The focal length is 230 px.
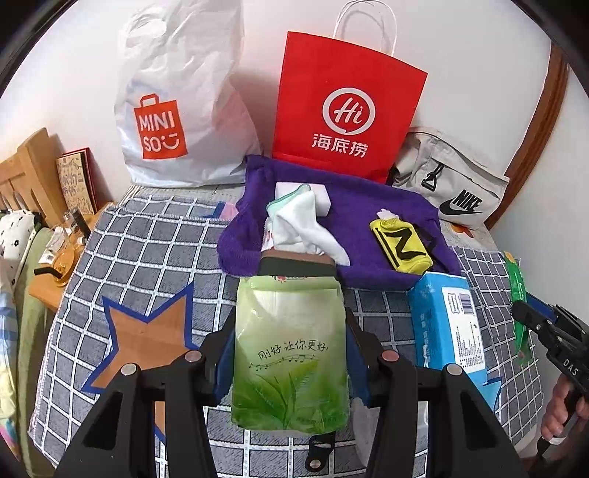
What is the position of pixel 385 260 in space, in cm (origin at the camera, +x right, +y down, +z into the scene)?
(14.0, 0.8, 31.7)

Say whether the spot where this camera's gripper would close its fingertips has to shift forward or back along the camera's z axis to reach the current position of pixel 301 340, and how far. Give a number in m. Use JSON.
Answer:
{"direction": "back", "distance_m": 0.037}

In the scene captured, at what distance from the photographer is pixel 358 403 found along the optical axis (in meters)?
0.20

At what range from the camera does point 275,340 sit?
9.3 centimetres

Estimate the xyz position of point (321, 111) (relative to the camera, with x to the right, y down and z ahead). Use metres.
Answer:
(0.048, -0.226, 0.302)

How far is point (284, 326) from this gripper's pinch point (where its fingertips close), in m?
0.04

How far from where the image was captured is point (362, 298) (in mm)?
280

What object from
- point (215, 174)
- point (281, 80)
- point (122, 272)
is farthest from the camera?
point (215, 174)

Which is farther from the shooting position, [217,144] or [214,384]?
[217,144]

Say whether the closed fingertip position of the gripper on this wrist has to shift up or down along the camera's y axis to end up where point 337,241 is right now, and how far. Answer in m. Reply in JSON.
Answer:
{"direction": "up", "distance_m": 0.056}

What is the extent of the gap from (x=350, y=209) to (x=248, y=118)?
231mm

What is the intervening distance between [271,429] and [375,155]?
40.8 centimetres

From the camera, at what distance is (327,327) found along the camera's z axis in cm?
9.7

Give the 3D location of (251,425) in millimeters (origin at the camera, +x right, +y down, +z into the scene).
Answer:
(-18, 76, 80)

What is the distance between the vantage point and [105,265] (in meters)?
0.24

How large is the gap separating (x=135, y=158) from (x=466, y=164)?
2.054 ft

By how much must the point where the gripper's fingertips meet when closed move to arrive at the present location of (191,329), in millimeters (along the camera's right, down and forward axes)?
(-108, 46, 90)

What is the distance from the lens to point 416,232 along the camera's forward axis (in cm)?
31.8

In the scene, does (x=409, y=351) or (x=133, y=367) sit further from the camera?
(x=409, y=351)

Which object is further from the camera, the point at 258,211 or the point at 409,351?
the point at 258,211

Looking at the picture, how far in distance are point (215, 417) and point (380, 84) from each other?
0.47 m

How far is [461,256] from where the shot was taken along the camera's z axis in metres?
0.37

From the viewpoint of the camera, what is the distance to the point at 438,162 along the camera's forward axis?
35.4 centimetres

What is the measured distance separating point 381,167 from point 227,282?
0.33 meters

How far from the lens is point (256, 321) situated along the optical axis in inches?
3.77

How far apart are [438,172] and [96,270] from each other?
0.61 meters

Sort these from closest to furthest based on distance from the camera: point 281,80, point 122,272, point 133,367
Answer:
point 133,367, point 122,272, point 281,80
